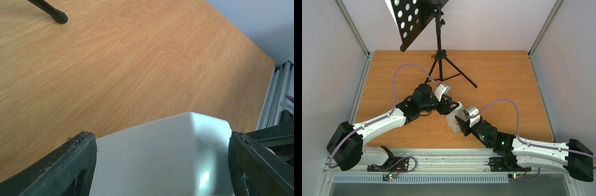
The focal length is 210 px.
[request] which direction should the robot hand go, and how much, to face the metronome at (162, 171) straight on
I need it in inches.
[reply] right 0.0 inches; down 0.4 inches
